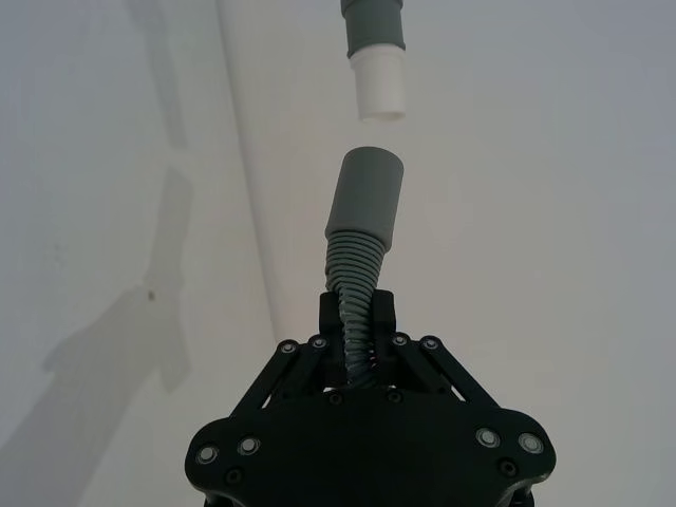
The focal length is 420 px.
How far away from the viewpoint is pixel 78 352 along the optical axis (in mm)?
166

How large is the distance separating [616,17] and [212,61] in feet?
1.23

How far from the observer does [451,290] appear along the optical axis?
0.40m

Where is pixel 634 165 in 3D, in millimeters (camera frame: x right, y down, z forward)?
(278, -84, 389)

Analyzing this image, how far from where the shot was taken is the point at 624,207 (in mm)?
389

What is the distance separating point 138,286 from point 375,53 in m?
0.15

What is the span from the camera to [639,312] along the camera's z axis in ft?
1.25

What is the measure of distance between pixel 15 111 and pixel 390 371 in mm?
173

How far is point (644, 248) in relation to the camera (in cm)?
38.9

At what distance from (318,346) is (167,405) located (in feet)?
0.35

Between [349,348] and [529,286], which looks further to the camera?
[529,286]

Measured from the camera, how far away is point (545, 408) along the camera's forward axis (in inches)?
15.40

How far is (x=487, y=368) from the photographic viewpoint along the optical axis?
0.40 metres

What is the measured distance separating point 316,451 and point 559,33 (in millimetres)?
457

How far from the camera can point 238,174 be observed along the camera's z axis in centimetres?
30.2

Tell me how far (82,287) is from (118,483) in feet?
0.27

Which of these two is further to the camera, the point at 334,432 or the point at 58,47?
the point at 58,47

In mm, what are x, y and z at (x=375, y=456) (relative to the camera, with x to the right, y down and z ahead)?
(8, 46, 94)

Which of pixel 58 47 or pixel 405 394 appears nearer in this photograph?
pixel 405 394

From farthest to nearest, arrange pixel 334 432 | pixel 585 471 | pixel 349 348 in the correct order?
pixel 585 471, pixel 349 348, pixel 334 432

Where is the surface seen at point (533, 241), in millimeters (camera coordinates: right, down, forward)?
(183, -12, 391)

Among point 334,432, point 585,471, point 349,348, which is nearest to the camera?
point 334,432

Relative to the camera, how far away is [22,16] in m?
0.17
